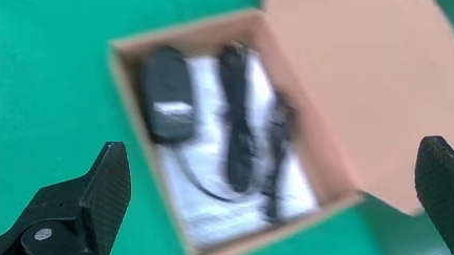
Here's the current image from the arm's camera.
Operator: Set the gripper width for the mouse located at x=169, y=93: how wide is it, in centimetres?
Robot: Something like 5.6 centimetres.
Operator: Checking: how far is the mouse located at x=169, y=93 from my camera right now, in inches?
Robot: 18.5 inches from the camera.
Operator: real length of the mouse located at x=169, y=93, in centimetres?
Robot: Somewhere around 10.6 centimetres.
